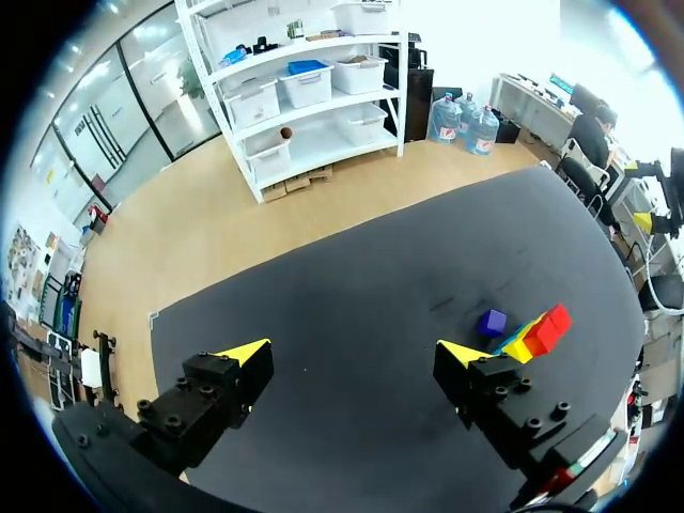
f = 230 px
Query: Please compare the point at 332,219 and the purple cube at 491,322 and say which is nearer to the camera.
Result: The purple cube at 491,322 is closer to the camera.
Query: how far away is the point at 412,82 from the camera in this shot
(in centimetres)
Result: 116.1 cm from the camera.
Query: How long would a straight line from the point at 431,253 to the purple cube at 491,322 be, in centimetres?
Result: Somewhere around 14.8 cm.
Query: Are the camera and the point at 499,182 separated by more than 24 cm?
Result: Yep
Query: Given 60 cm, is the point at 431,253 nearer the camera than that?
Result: Yep
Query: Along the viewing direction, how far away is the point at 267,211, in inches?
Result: I'd say 54.2 in.
